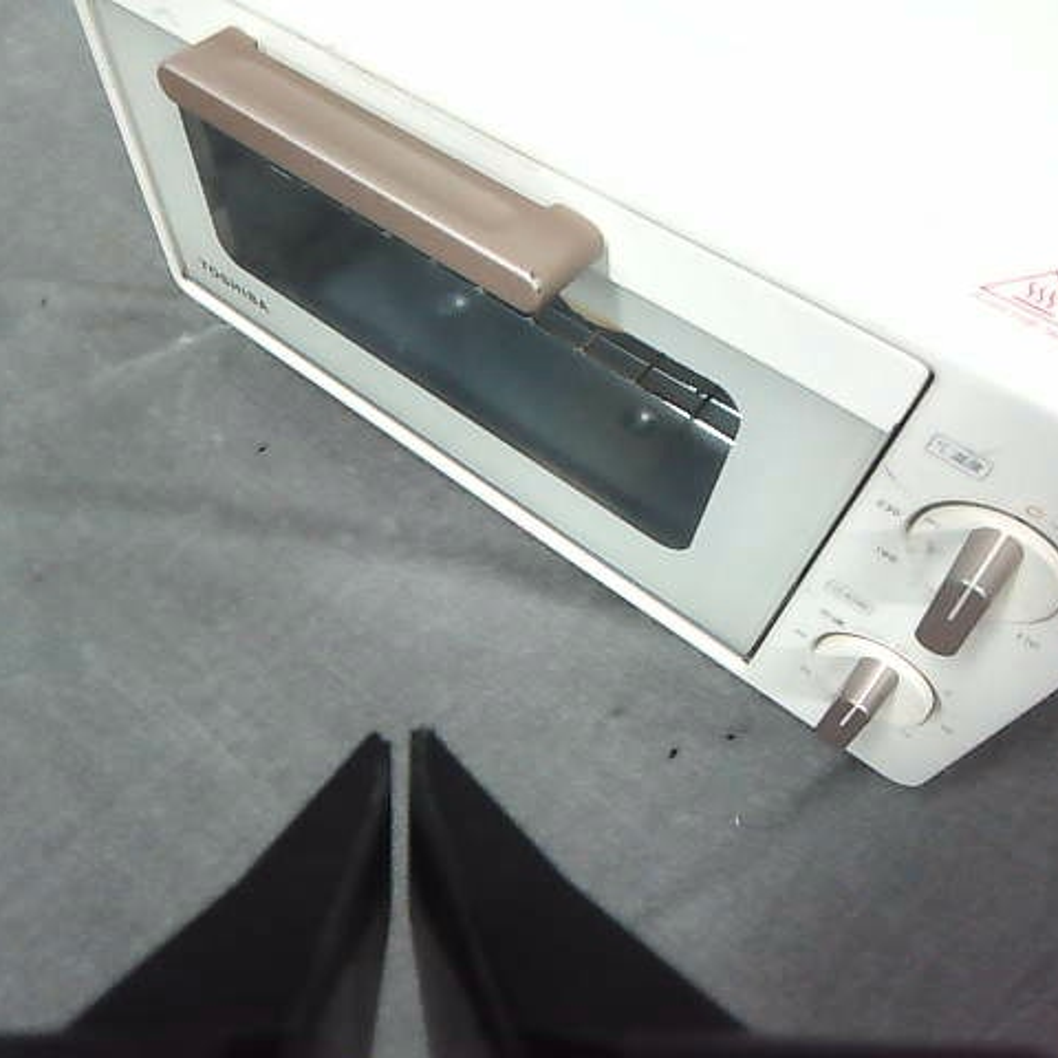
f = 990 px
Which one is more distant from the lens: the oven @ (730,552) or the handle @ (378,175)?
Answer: the oven
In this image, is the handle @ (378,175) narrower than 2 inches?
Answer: yes
